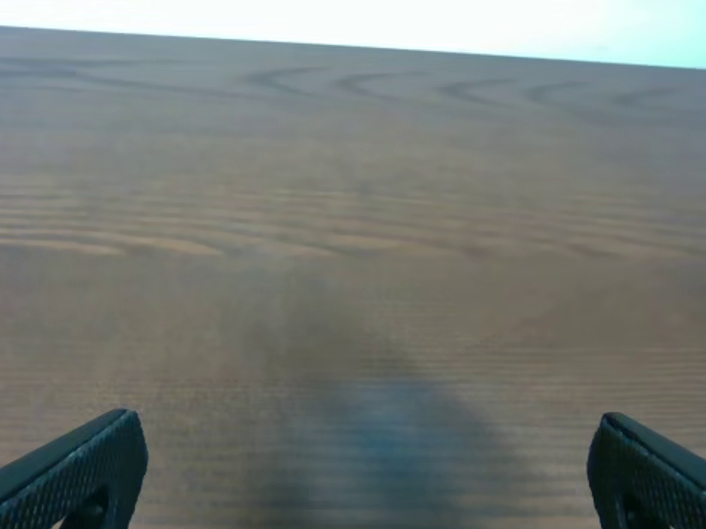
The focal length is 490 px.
> Now determine: the spot at pixel (528, 200) or the spot at pixel (669, 141), which is farther from the camera?
The spot at pixel (669, 141) is the farther one.
> Now determine: the brown wooden table at pixel (332, 221) or the spot at pixel (9, 487), which is farther from the camera?
The brown wooden table at pixel (332, 221) is the farther one.
> Now determine: the spot at pixel (345, 134) or the spot at pixel (29, 32), which is farther from the camera?
The spot at pixel (29, 32) is the farther one.
> Now determine: the spot at pixel (291, 77) or the spot at pixel (637, 433), which is farther from the camera?
The spot at pixel (291, 77) is the farther one.
> How far apart are the spot at pixel (29, 32) and the brown wooden table at pixel (332, 221) in real space, point to point?
Straight line: 44.3 cm.
> Report the point-to-point distance between the spot at pixel (637, 433) and the spot at pixel (9, 487).
Around 9.4 cm, point to point.
> Any idea how far the spot at pixel (669, 141) is from the spot at pixel (291, 77)?
Looks like 39.0 cm.
